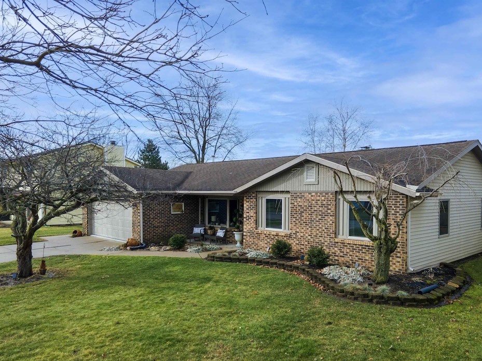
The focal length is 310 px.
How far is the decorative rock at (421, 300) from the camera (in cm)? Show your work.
Opposite edges: (411, 297), (427, 297)
Real size ≈ 33.9 cm
Apparent size = 427 - 411 = 16 px
Depth = focal length · real size / apparent size = 310 · 33.9 / 16 = 656.8 cm
